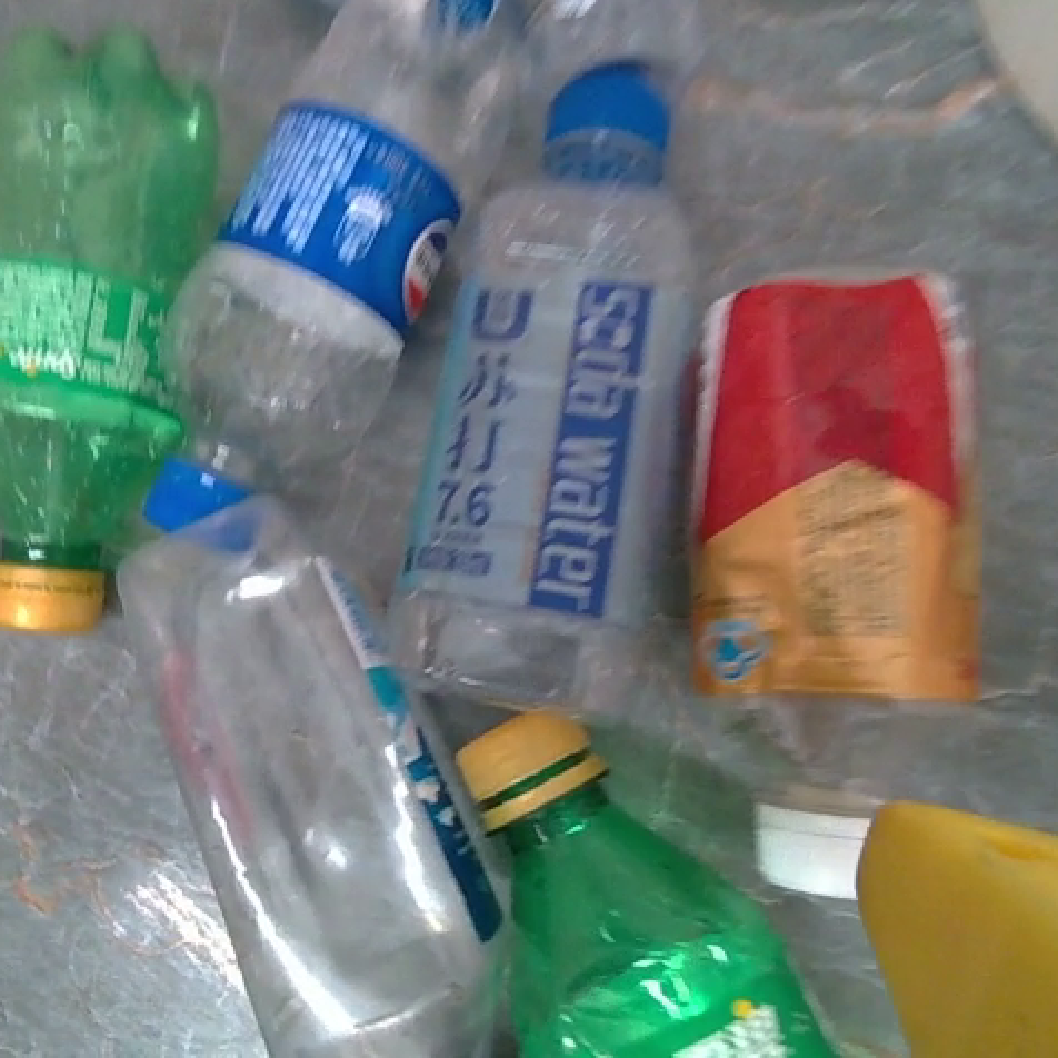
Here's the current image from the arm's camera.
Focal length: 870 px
How much does the red-labelled bottle at (x=836, y=503) measure along its longest side? Tell me briefly. -> Based on the photo, the length of the red-labelled bottle at (x=836, y=503) is estimated at 133mm.
Please give distance of the green bottle at (x=636, y=970) from the red-labelled bottle at (x=836, y=503). Tell me briefly. -> Straight-line distance, the green bottle at (x=636, y=970) to the red-labelled bottle at (x=836, y=503): 101mm.
